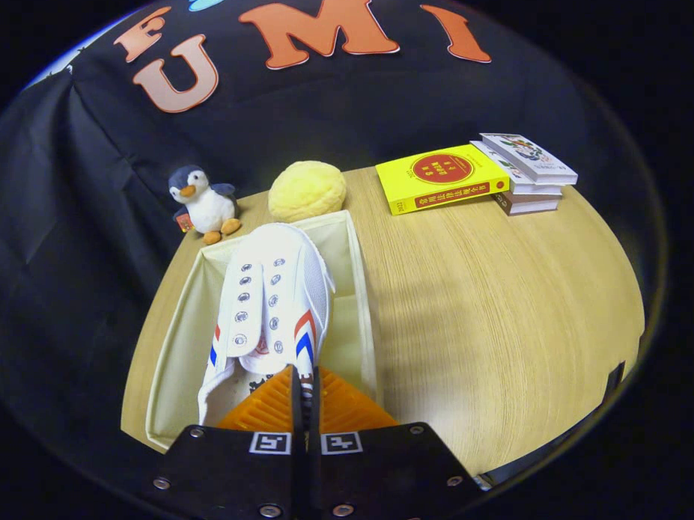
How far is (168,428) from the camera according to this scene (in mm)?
127

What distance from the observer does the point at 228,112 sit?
0.555 metres

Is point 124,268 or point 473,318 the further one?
point 124,268

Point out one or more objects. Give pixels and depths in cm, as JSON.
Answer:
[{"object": "open box", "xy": [178, 340], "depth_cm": 19.5}, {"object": "desk", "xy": [477, 302], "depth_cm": 31.6}, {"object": "penguin", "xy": [204, 203], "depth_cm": 50.9}, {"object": "white shoe", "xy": [271, 302], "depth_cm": 15.5}, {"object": "yellow ball", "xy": [307, 191], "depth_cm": 44.1}]

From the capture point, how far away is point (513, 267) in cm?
33.8

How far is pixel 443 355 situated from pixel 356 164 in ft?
2.166

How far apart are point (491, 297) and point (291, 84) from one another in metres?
0.728

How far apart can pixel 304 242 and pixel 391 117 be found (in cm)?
63.2

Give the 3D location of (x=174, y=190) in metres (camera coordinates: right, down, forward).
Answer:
(-0.394, -0.195, 0.449)

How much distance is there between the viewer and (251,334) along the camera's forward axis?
13.5cm

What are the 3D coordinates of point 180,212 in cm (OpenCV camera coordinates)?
(-42.9, -15.1, 52.5)

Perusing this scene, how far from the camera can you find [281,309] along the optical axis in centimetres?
15.0

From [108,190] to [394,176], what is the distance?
100.4cm

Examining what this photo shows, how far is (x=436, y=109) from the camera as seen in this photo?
0.545 meters

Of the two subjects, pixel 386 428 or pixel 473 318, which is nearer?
pixel 386 428

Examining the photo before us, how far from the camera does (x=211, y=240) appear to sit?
0.564 meters

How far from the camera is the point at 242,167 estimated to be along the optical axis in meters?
0.726

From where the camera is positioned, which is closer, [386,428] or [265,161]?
[386,428]
